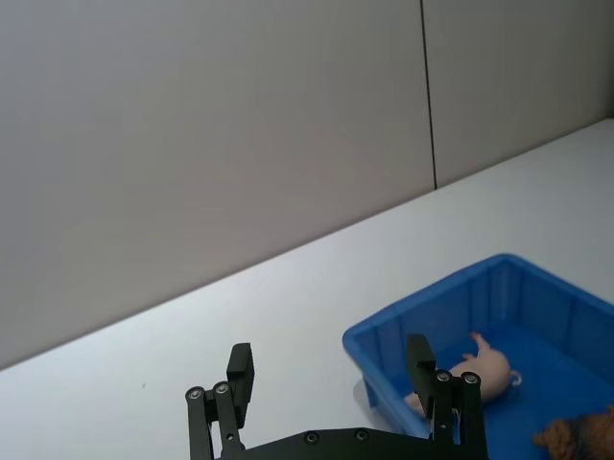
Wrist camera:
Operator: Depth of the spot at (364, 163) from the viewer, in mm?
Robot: Close to 571mm.
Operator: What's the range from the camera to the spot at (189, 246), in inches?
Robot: Around 19.8in.
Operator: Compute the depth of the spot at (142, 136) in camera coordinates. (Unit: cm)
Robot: Estimated at 43.3cm.
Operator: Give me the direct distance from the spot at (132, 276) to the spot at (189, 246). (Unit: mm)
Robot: They're about 79mm apart.
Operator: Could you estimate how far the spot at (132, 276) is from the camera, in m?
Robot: Approximately 0.483m.
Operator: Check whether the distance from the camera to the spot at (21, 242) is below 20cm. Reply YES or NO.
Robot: NO
